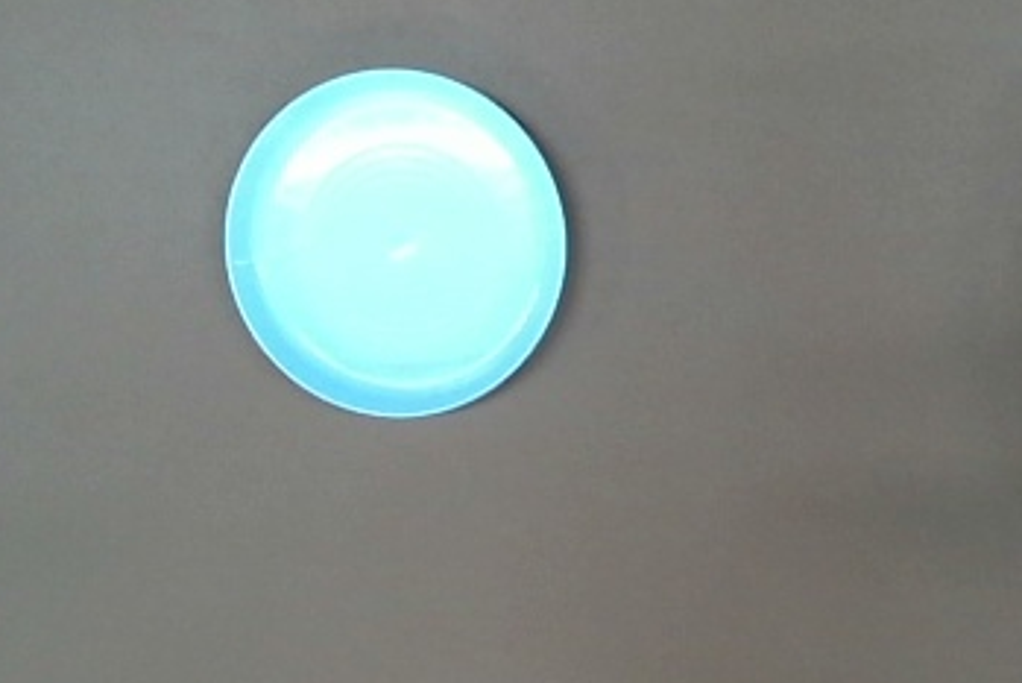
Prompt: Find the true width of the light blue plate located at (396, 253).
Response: Looks like 18.3 centimeters.

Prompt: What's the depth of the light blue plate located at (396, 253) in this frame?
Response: 62.3 centimeters, roughly.

